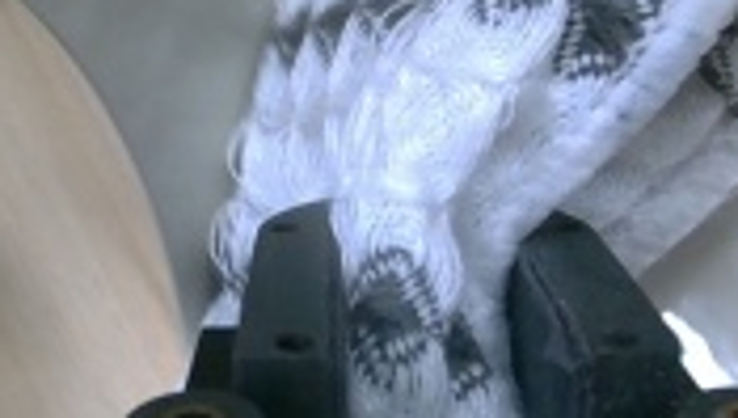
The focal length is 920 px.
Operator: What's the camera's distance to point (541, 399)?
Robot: 8.0 centimetres
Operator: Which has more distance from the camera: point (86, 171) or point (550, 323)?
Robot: point (86, 171)
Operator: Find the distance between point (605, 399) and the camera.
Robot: 7.2 centimetres
